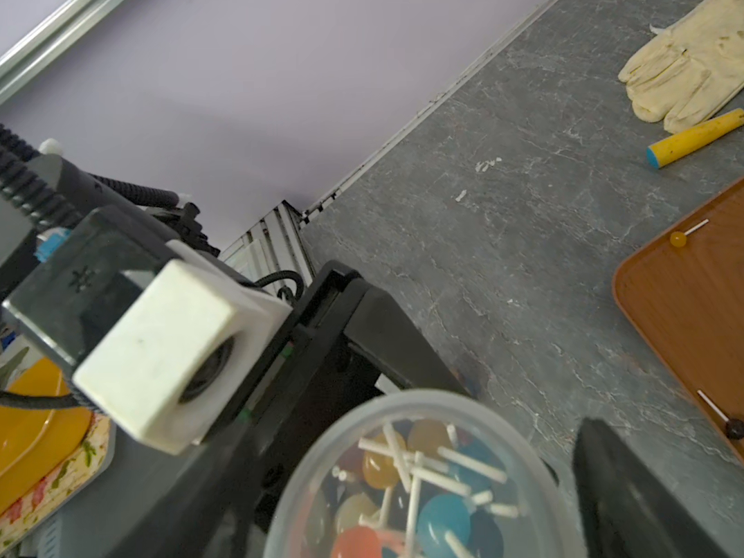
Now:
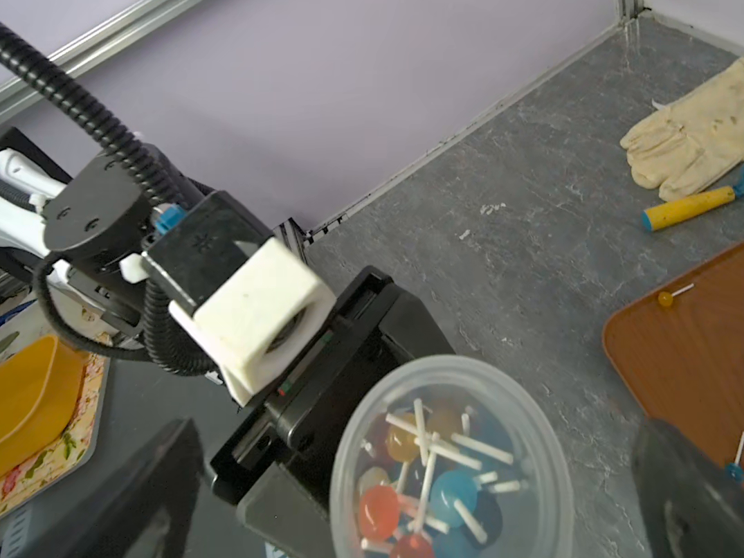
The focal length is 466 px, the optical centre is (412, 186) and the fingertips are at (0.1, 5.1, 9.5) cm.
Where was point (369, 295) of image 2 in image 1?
[334, 295]
